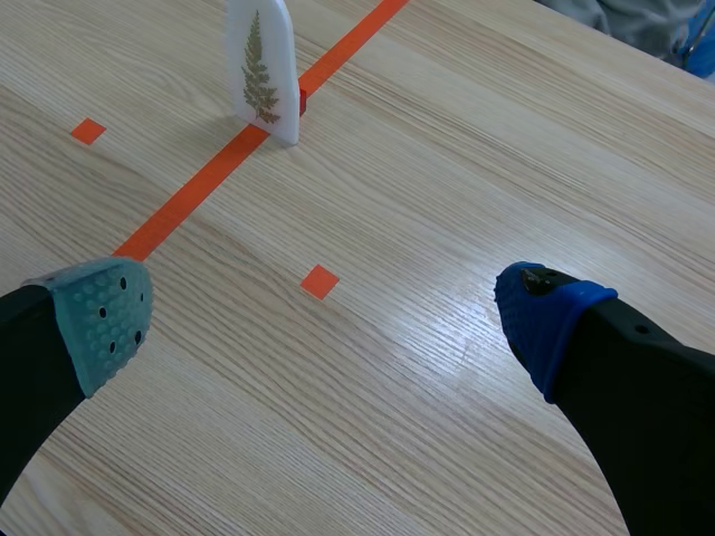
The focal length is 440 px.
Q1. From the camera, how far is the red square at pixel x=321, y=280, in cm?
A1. The red square at pixel x=321, y=280 lies at roughly 30.3 centimeters from the camera.

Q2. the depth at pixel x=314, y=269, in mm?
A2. Pixel x=314, y=269 appears at a camera distance of 306 millimeters.

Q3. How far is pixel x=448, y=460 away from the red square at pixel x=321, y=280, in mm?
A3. The straight-line distance between pixel x=448, y=460 and the red square at pixel x=321, y=280 is 140 millimeters.

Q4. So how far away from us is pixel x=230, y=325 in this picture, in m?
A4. The camera sees pixel x=230, y=325 at a depth of 0.283 meters.

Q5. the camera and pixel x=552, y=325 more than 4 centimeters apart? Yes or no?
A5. yes

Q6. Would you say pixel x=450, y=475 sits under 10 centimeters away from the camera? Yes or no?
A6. no

